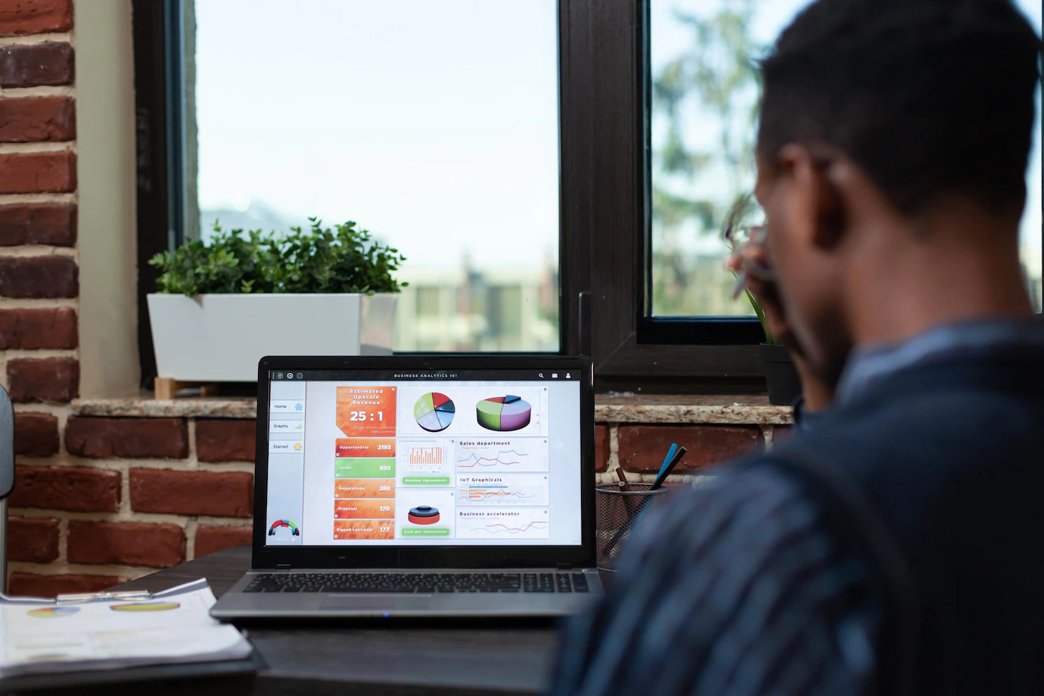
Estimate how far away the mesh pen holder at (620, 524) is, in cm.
106.4
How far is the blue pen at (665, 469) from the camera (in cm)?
113.2
